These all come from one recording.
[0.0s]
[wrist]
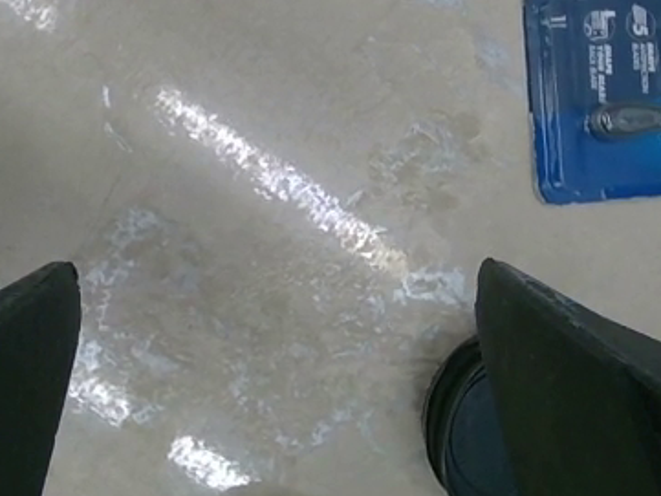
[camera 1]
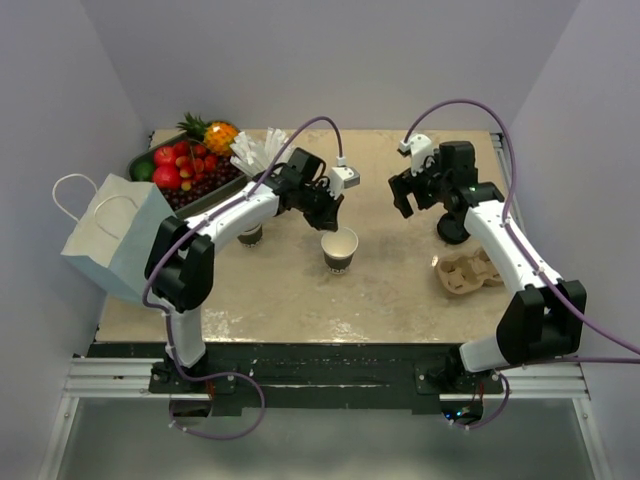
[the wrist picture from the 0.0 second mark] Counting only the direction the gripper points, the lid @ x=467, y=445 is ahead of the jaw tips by 0.03m.
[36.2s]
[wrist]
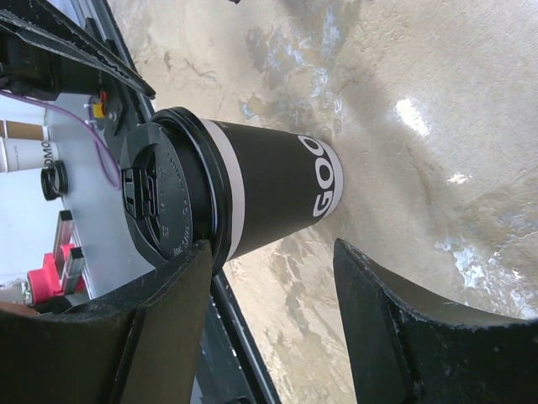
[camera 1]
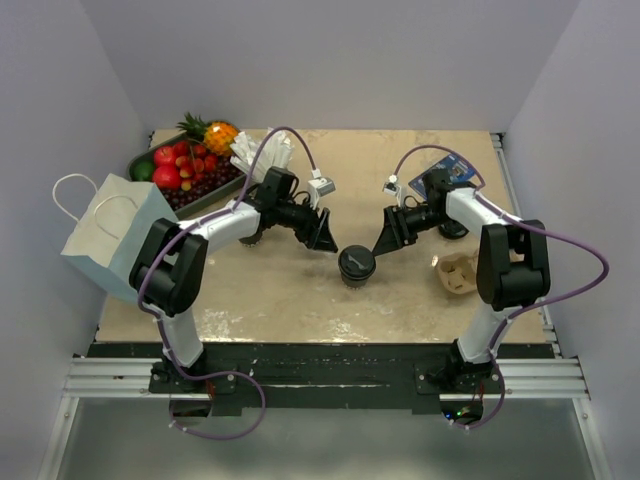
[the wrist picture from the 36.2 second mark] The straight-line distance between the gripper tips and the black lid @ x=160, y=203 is 0.06m.
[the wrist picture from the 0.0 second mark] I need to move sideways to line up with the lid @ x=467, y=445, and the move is 0.08m to the right.
